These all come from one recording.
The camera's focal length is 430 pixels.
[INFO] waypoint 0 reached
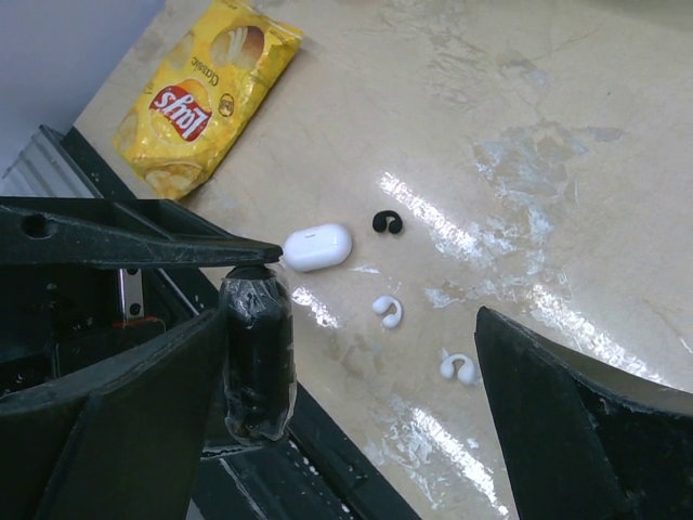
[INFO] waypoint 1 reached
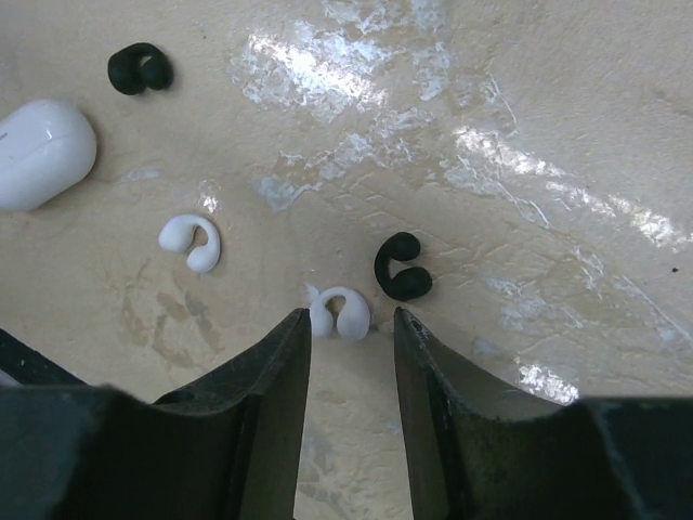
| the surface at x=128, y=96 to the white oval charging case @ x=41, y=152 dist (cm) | 5 |
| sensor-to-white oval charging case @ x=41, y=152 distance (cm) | 19 |
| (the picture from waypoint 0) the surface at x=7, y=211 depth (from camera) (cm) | 14 |
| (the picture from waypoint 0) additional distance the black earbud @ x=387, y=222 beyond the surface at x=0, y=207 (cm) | 25 |
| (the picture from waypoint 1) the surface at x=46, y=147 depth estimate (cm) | 19 |
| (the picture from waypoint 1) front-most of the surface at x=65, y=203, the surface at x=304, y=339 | surface at x=304, y=339 |
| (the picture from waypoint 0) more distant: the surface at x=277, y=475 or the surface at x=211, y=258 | surface at x=277, y=475 |
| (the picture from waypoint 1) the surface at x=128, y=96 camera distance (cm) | 20 |
